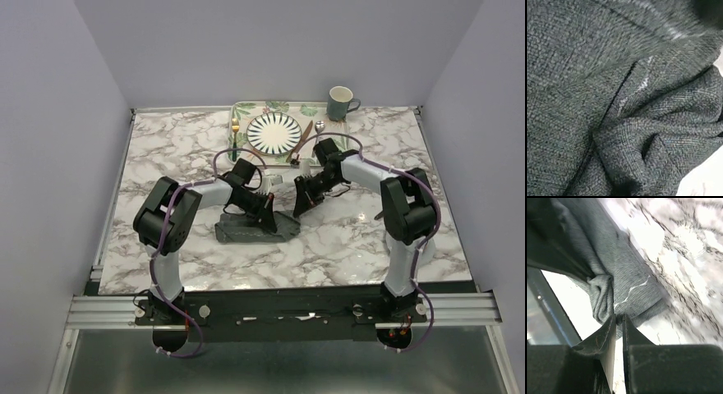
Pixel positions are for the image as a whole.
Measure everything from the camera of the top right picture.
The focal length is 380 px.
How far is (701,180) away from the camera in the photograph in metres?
0.208

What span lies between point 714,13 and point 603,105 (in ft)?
0.152

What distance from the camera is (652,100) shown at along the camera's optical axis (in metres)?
0.144

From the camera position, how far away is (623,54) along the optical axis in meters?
0.119

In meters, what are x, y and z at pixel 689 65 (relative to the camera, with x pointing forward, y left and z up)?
(0.147, -0.024, 0.012)

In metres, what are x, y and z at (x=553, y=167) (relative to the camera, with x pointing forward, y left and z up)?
(0.123, 0.023, -0.022)

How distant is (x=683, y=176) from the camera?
14.8 cm

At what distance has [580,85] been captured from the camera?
121 millimetres

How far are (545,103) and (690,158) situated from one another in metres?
0.060

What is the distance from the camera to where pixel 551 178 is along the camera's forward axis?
0.405 feet

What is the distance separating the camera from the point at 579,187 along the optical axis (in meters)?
0.128

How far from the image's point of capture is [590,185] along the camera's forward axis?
5.05 inches

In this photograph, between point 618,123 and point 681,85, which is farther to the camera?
point 681,85

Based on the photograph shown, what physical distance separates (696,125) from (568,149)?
0.161ft

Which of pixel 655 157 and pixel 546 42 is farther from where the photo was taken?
pixel 655 157

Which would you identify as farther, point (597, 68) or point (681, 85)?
point (681, 85)
